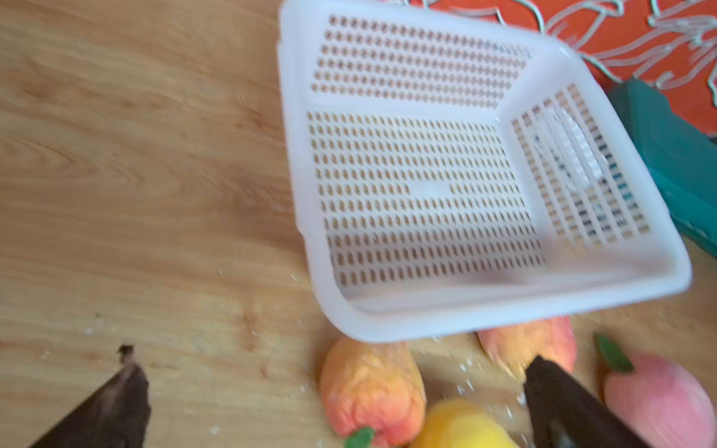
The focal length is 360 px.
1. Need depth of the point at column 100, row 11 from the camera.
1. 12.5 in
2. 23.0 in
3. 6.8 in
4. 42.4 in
1
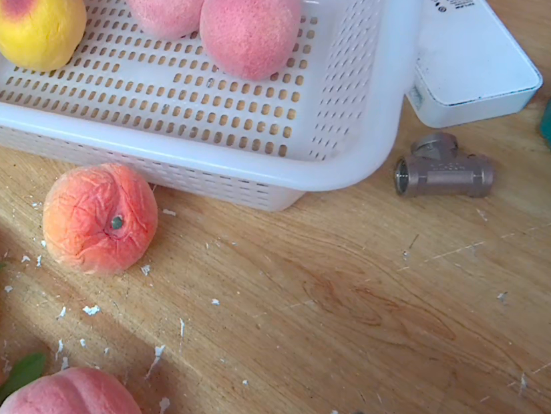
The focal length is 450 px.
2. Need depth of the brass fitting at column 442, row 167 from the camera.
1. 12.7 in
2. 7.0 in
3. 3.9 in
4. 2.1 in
1
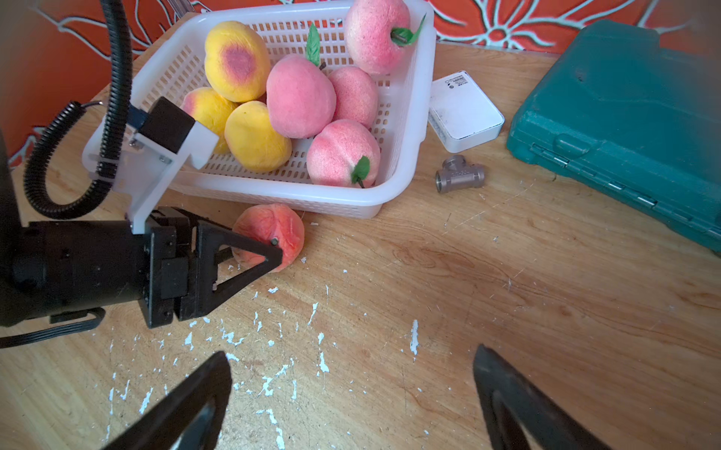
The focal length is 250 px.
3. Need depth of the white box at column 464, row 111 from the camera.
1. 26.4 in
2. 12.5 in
2
